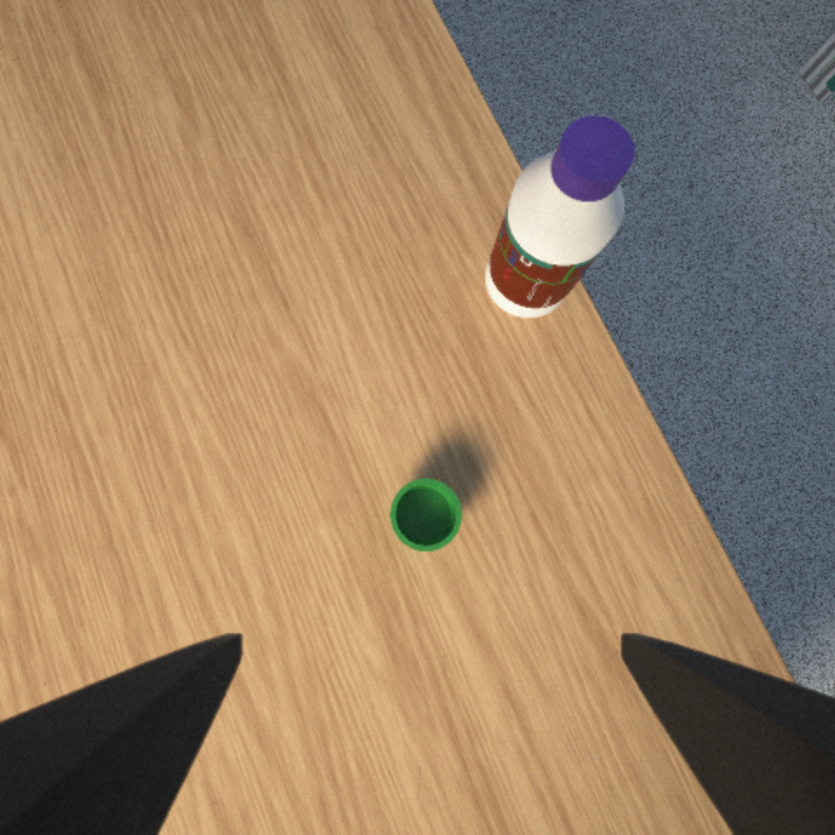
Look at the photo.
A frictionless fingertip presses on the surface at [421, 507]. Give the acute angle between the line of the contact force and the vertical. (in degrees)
~0 degrees.
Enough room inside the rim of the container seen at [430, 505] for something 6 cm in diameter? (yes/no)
No.
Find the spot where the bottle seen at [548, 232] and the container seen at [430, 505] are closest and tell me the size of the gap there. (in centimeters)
~11 cm.
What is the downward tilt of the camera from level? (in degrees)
~80 degrees.
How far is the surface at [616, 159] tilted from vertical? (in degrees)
~90 degrees.
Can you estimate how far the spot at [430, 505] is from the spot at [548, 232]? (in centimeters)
~15 cm.
